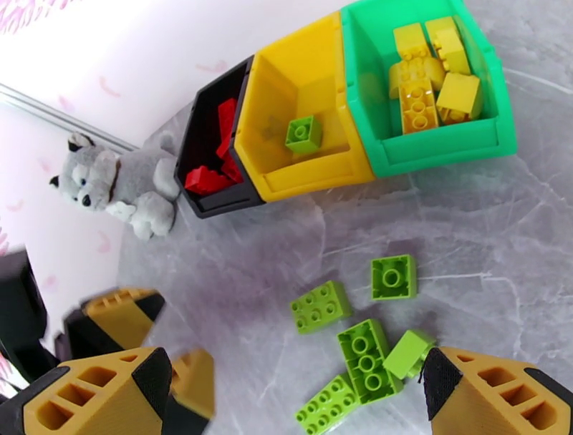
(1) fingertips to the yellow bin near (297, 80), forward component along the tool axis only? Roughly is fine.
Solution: 34 centimetres
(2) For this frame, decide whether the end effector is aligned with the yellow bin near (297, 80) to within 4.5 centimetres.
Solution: no
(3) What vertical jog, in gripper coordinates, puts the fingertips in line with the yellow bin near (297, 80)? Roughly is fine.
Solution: up 8 centimetres
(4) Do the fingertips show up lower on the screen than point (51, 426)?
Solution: no
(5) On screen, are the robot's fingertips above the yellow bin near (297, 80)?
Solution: no
